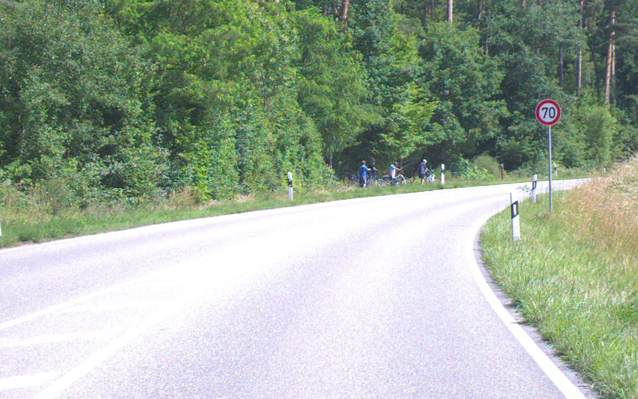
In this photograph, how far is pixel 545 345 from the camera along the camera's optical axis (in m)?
14.2

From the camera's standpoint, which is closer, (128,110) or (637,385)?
(637,385)

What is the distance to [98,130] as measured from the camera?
157 ft

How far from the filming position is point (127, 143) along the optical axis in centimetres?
5030

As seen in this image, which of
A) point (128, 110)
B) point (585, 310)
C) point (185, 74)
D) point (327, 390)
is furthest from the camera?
point (185, 74)

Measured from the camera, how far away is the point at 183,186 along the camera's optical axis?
54.7 meters

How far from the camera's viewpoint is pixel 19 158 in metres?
46.2

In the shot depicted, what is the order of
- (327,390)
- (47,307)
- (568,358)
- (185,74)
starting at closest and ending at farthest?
(327,390), (568,358), (47,307), (185,74)

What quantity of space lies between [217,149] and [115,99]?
8.59 meters

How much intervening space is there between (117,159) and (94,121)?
1.40 metres

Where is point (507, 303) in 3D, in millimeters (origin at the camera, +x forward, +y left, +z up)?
(18319, -2052, -1125)

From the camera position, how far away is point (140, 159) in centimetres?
5050

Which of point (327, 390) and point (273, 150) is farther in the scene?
point (273, 150)

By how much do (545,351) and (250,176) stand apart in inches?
1923

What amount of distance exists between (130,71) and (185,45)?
12.6ft

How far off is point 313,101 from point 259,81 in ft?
66.8

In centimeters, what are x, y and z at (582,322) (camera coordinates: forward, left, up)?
(1416, -222, -102)

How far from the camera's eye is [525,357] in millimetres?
13244

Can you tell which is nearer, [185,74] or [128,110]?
[128,110]

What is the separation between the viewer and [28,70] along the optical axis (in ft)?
156

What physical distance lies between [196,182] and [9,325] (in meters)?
40.3

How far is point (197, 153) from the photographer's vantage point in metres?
54.9

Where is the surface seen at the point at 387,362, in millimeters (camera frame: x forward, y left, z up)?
(12840, -524, -1228)
